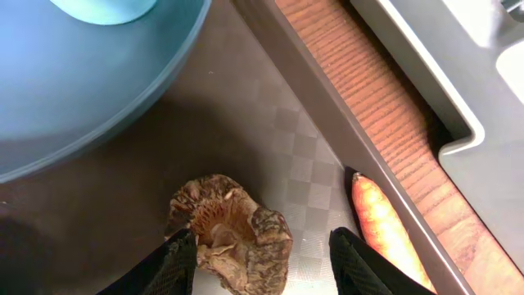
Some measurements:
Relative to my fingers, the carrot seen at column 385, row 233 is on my right.
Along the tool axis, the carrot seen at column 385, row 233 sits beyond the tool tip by 26 millimeters.
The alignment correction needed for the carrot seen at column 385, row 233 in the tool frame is 60 millimeters to the right and 21 millimeters down.
